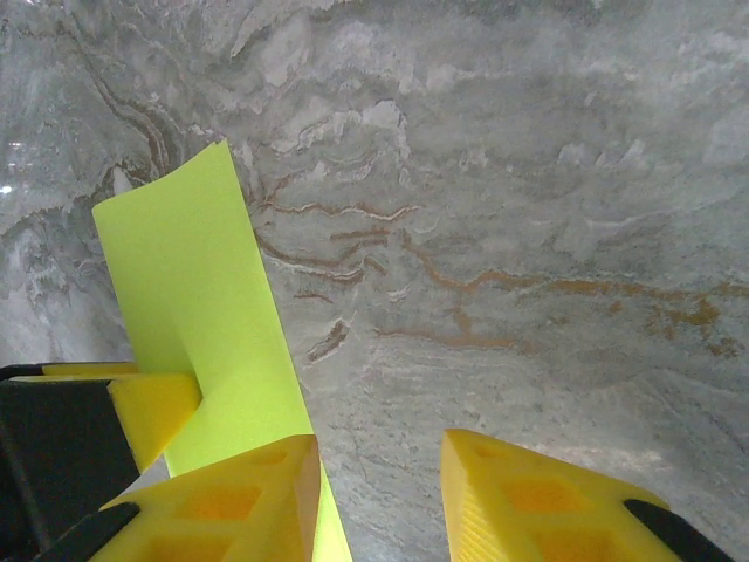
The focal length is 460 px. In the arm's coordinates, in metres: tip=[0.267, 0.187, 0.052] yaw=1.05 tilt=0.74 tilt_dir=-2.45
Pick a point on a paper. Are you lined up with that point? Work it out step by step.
Paper: at (178, 239)
Going straight down, the gripper lands at: (472, 391)
Gap right in the picture ≈ -0.139 m
Gap up in the picture ≈ 0.033 m
Picture right, in the arm's axes = (cos(yaw), sin(yaw)) = (cos(1.05), sin(1.05)) = (0.498, 0.867)
Picture up, in the arm's axes = (-sin(yaw), cos(yaw)) = (-0.867, 0.498)
Move = gap right * picture right + gap up * picture up = -0.139 * (0.498, 0.867) + 0.033 * (-0.867, 0.498) = (-0.098, -0.104) m
Goal = tip + move = (0.267, 0.187) + (-0.098, -0.104) = (0.169, 0.083) m
Distance to move = sqrt((-0.098)^2 + (-0.104)^2) = 0.143 m
Lined up (within 0.02 m)? 0.143 >= 0.02, so no
